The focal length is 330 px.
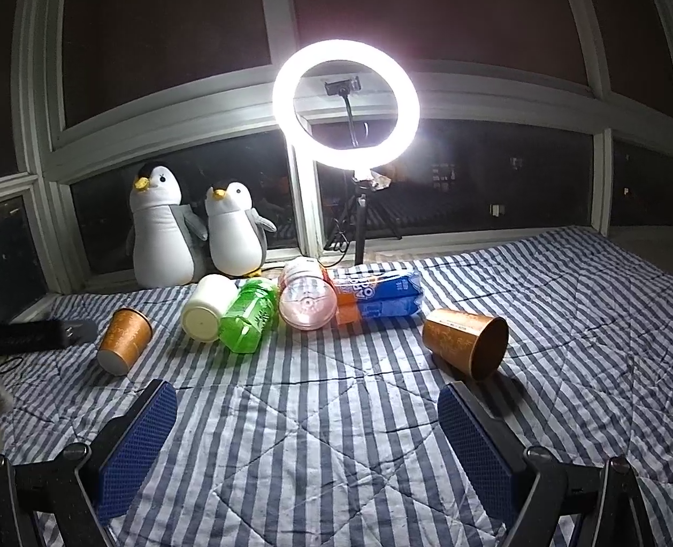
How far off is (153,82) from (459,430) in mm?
879

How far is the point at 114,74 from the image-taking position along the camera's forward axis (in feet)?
1.934

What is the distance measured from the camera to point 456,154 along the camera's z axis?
0.764 m

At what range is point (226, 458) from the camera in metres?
0.264

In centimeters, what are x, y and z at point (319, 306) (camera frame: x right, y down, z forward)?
(-2.5, 4.7, 46.8)

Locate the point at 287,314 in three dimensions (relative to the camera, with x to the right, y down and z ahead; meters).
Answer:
(-0.069, 0.058, 0.465)

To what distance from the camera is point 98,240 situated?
791mm

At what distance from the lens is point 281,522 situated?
20.2 cm

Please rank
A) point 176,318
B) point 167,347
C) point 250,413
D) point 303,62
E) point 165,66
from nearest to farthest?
point 250,413
point 167,347
point 303,62
point 176,318
point 165,66

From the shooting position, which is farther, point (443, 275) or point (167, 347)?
point (443, 275)

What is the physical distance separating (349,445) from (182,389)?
0.727 ft

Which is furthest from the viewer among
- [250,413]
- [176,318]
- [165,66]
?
[165,66]

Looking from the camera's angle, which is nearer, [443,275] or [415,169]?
[443,275]

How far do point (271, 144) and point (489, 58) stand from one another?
2.004 ft

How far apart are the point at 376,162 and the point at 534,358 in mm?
450

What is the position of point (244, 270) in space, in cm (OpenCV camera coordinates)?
(-20.5, -0.9, 71.7)

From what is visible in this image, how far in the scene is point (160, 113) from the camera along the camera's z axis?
625 millimetres

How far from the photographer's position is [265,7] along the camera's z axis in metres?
0.561

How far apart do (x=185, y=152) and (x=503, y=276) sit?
76.7 cm

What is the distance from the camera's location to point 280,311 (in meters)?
0.458

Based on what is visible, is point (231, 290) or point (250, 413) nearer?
point (250, 413)

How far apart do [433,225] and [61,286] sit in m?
1.083

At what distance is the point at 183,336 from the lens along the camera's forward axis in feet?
1.577
